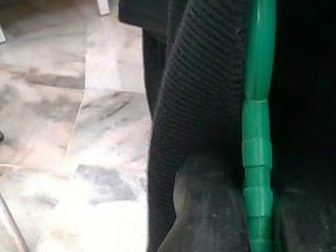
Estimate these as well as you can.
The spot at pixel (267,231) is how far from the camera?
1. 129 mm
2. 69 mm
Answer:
2
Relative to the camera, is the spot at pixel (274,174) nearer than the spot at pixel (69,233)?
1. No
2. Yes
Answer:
2
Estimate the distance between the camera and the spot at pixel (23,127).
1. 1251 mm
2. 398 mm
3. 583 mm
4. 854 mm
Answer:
1
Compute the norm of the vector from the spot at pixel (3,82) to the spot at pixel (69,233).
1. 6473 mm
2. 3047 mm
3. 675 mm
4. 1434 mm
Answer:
3
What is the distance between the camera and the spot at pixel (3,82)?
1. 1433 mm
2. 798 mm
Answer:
1
